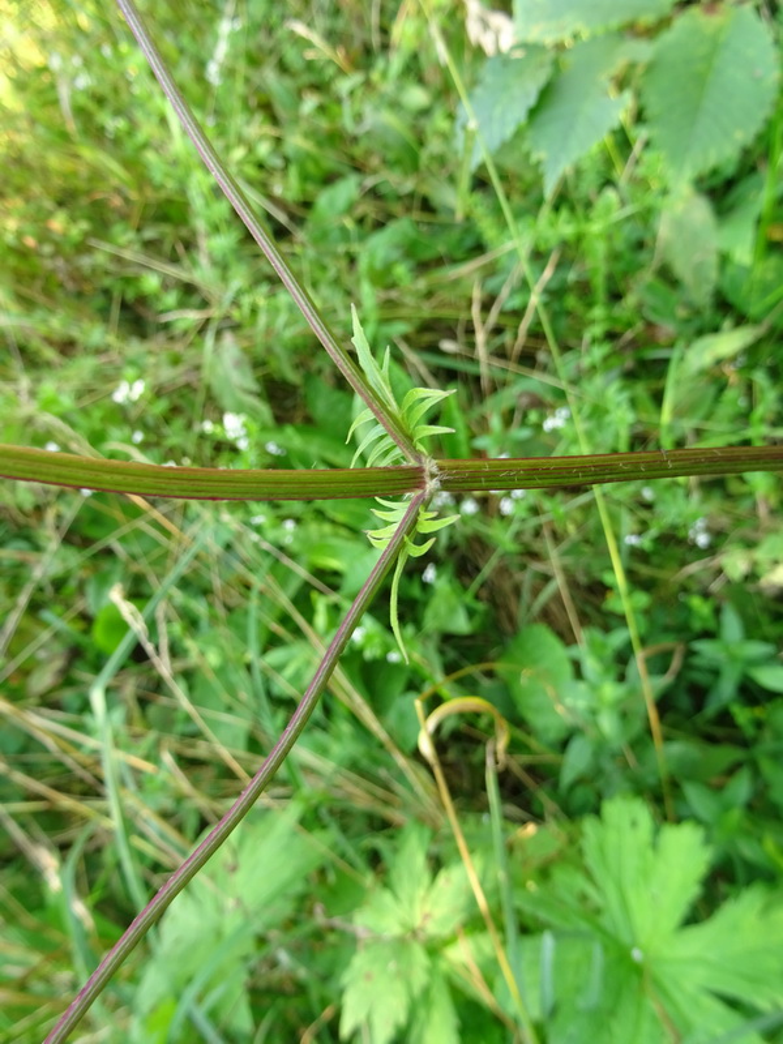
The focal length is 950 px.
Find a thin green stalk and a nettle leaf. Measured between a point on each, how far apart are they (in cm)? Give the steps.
Thin green stalk: pixel (577, 424), depth ≈ 29.3 cm
Nettle leaf: pixel (578, 106), depth ≈ 30.8 cm
Difference in the image plane ≈ 10.5 cm
Depth difference = 30.8 - 29.3 = 1.5 cm
Total distance = √(difference in the image plane² + depth difference²) = √(10.5² + 1.5²) = 10.6 cm
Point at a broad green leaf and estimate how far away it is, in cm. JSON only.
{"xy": [230, 919], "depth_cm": 31.9}
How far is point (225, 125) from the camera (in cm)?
39.9
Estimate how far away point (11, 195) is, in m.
0.430
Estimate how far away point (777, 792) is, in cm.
29.2
